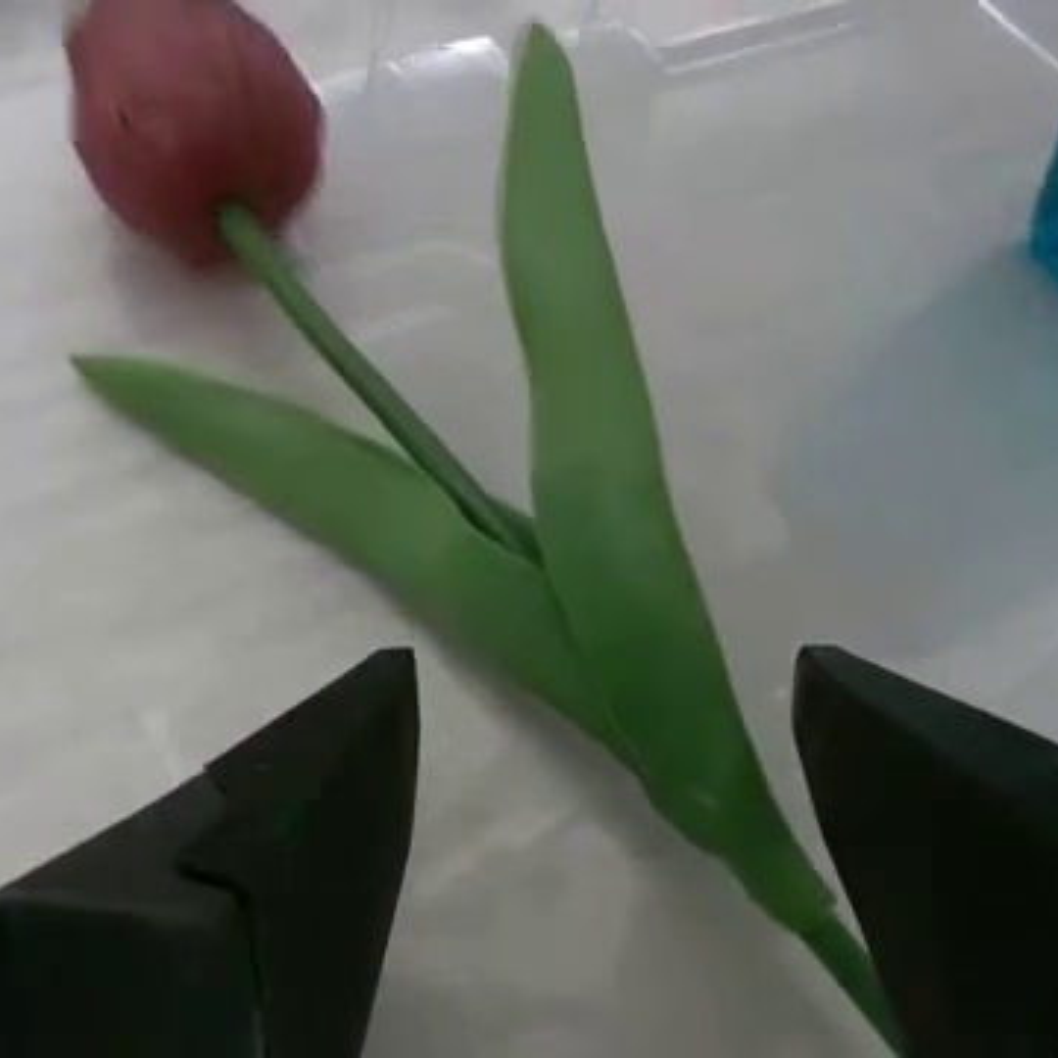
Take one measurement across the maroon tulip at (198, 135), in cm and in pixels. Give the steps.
True size ≈ 3.5 cm
Edge pixels: (72, 135), (324, 135)
Apparent size = 324 − 72 = 252 px
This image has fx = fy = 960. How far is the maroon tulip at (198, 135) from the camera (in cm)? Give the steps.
Distance = focal length × true size / apparent size = 960 × 3.5 / 252 = 13.3 cm
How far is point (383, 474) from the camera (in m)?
0.129
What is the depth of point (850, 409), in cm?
16.2
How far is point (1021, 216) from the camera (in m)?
0.203
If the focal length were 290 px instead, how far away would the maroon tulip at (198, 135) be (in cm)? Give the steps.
Distance = focal length × true size / apparent size = 290 × 3.5 / 252 = 4.0 cm
